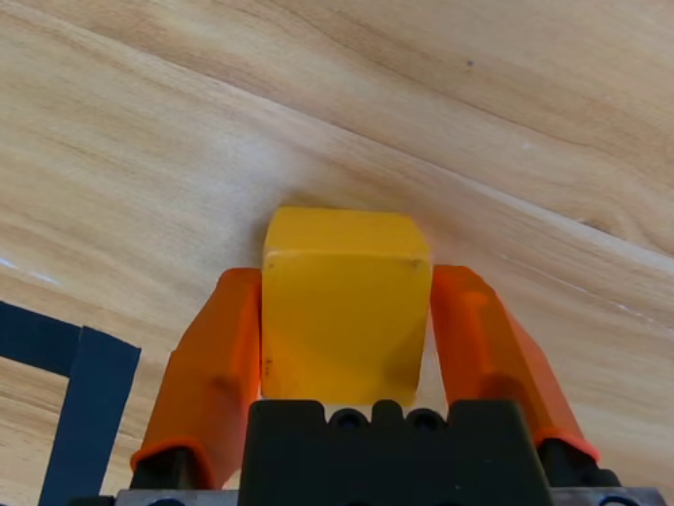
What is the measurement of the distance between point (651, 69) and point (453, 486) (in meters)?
0.129

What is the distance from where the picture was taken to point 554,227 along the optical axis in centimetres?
15.7

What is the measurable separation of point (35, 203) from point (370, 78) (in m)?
0.104

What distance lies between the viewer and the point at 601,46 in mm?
141

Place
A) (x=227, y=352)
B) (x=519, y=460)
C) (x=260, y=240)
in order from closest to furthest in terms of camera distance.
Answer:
1. (x=519, y=460)
2. (x=227, y=352)
3. (x=260, y=240)

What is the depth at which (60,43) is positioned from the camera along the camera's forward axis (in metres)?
0.140

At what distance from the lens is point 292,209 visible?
15.2cm

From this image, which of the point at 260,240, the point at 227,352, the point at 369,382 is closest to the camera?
the point at 227,352

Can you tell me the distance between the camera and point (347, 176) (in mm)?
152

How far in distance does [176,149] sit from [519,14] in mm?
99

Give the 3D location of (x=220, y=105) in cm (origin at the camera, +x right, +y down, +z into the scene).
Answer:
(-3.2, -4.1, 14.5)

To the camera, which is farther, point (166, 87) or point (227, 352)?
point (166, 87)

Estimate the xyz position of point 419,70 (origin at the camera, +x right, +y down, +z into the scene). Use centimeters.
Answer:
(2.2, -4.9, 14.3)

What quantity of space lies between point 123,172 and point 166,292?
0.126 feet

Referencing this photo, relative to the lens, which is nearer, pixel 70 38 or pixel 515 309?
pixel 70 38

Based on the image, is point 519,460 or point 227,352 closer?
point 519,460

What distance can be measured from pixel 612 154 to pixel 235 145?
106 millimetres

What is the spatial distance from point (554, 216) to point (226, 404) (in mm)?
109

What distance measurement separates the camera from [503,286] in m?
0.163

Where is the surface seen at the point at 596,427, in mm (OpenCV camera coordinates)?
(88, 59, 180)

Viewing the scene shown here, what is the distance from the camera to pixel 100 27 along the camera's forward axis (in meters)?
0.139

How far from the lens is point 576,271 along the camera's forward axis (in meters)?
0.161

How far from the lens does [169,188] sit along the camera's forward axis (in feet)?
0.500
